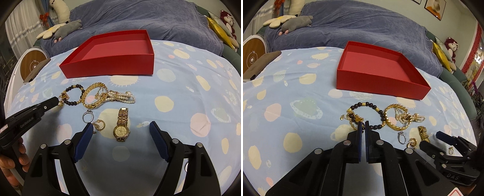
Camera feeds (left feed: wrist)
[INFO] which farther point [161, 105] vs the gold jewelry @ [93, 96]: the gold jewelry @ [93, 96]
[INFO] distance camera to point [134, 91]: 172 millimetres
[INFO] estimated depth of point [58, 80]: 245 millimetres
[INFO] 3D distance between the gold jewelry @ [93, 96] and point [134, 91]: 79 millimetres
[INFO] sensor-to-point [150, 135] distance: 119 millimetres
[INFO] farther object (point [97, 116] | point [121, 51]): point [121, 51]
